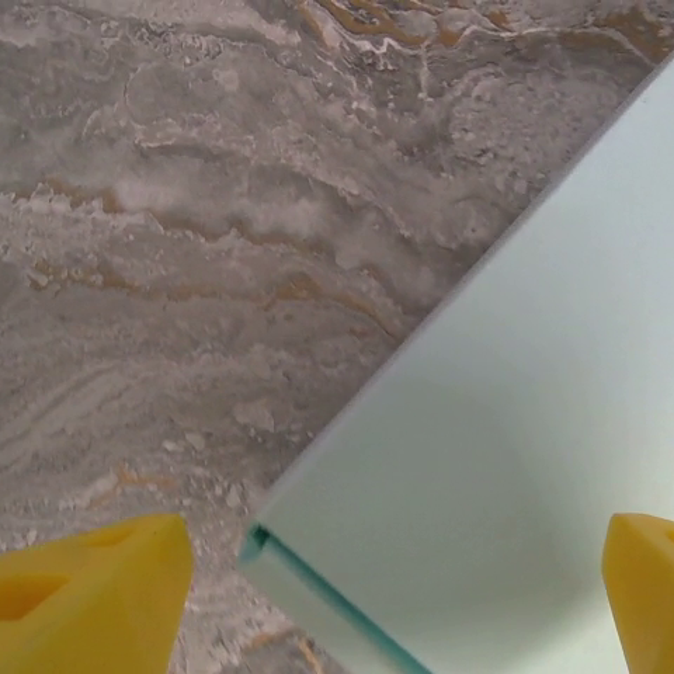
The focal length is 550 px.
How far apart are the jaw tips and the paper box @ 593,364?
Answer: Right now, the paper box @ 593,364 is 2.0 inches from the gripper tips.
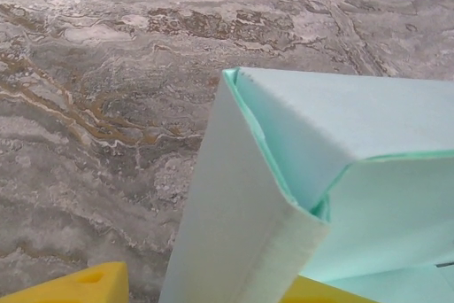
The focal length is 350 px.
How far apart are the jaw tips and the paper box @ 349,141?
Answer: Right now, the paper box @ 349,141 is 2.4 inches from the gripper tips.
